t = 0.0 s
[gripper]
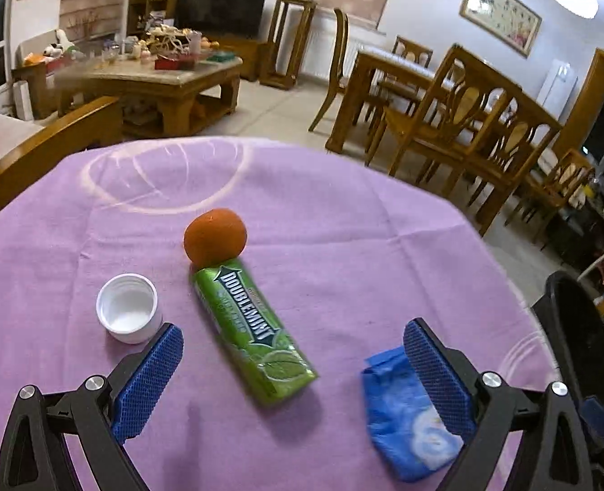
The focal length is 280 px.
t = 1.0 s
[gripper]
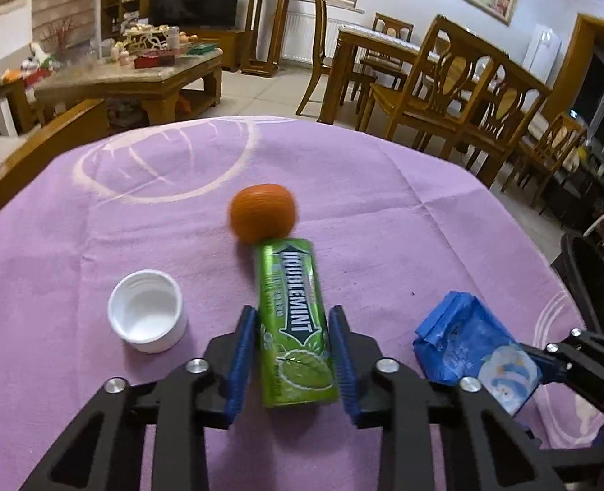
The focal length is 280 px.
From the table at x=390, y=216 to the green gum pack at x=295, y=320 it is 4.5in.
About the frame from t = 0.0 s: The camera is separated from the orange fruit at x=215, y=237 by 5.5in.
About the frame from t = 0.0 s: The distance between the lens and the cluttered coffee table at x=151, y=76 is 44.9in.
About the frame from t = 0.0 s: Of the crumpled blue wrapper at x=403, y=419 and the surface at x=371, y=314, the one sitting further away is the surface at x=371, y=314.
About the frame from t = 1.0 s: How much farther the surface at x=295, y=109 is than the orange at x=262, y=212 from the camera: 74.9in.
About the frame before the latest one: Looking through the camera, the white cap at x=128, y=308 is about 5.2in away.
